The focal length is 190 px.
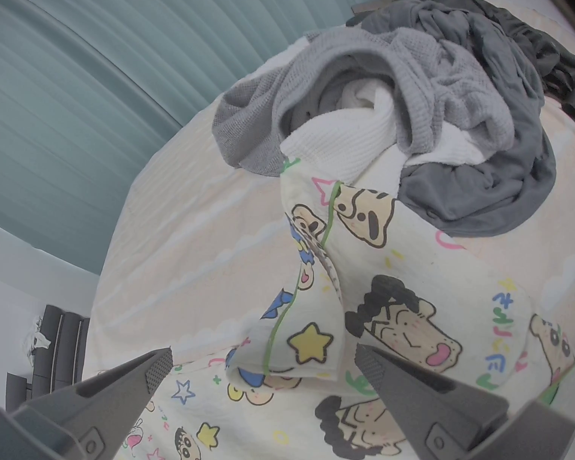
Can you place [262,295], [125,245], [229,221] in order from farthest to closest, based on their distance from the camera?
[125,245]
[229,221]
[262,295]

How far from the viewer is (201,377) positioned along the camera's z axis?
0.13 metres

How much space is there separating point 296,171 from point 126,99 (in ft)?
4.07

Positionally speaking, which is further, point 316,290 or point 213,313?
point 213,313

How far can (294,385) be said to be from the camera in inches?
3.72

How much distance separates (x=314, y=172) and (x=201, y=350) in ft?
0.56

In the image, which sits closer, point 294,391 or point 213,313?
point 294,391

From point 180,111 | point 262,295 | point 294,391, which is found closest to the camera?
point 294,391

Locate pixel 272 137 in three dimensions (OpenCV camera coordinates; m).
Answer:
(-0.013, -0.091, 0.184)

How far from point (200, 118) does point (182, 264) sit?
68.0 cm

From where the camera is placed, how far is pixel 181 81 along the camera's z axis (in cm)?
81.2

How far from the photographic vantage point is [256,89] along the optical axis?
192 millimetres

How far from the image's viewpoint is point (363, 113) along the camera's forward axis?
0.11 metres

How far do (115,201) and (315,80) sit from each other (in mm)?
1590

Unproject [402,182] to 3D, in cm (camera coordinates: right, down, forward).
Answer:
(7.4, -3.1, 11.7)

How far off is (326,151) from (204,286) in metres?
0.17

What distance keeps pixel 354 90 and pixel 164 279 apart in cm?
28.5

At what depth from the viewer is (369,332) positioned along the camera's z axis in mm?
95

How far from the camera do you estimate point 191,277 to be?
202 millimetres

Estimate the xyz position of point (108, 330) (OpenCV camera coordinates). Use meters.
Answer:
(-0.346, 0.190, 0.248)

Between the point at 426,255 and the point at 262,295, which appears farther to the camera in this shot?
the point at 262,295

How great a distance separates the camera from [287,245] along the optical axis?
165 millimetres

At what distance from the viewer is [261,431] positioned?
0.275 ft
